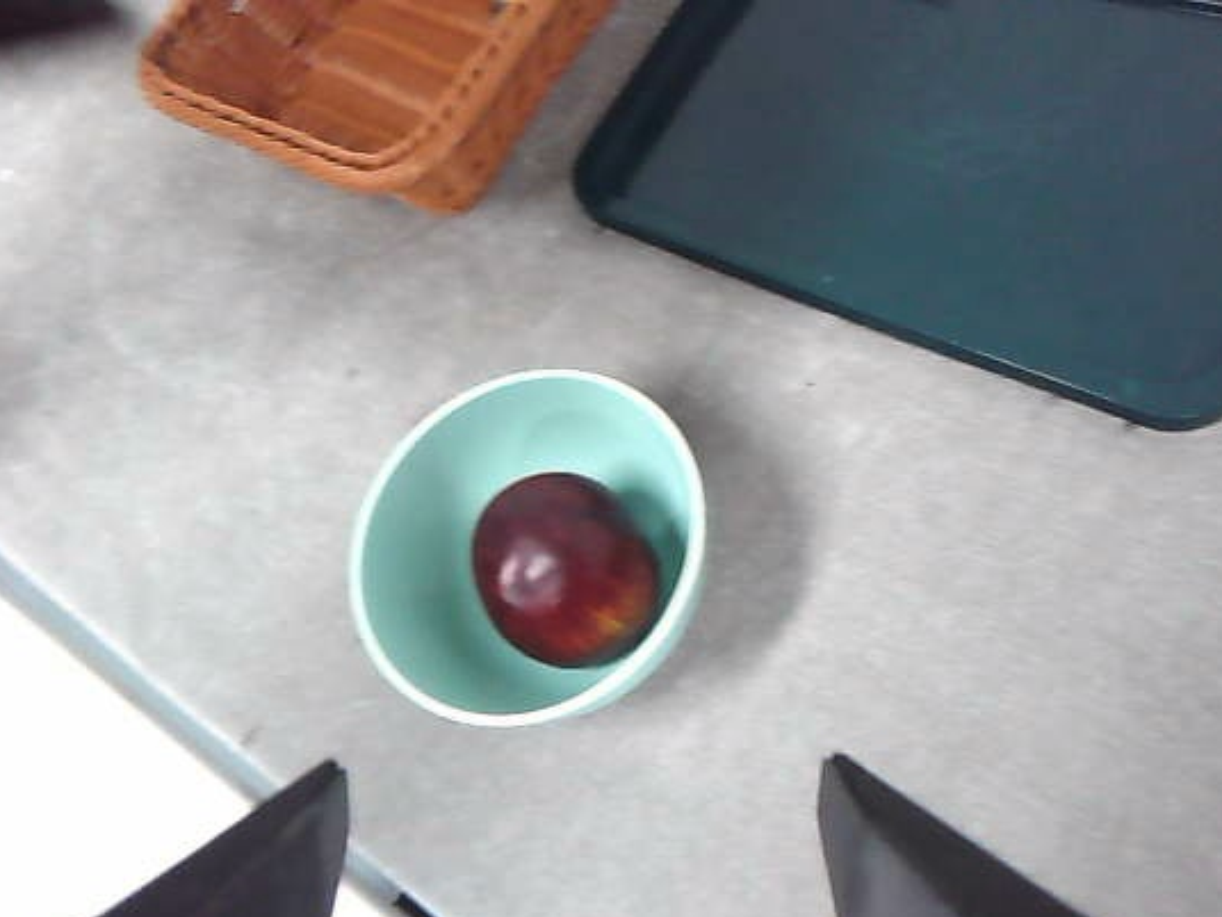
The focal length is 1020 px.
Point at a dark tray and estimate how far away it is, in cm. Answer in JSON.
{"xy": [1040, 188], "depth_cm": 36.1}
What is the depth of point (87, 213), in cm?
54.7
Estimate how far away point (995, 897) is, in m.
0.09
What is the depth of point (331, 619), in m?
0.41
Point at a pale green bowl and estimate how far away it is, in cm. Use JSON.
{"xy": [552, 420], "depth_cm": 36.2}
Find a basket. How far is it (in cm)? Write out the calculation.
Pixel: (381, 96)
Edges: (156, 106), (536, 106)
Span in pixels = 536 − 156 = 380 px
Real span ≈ 17.2 cm
Distance = focal length × real span / span in pixels = 1020 × 17.2 / 380 = 46.2 cm
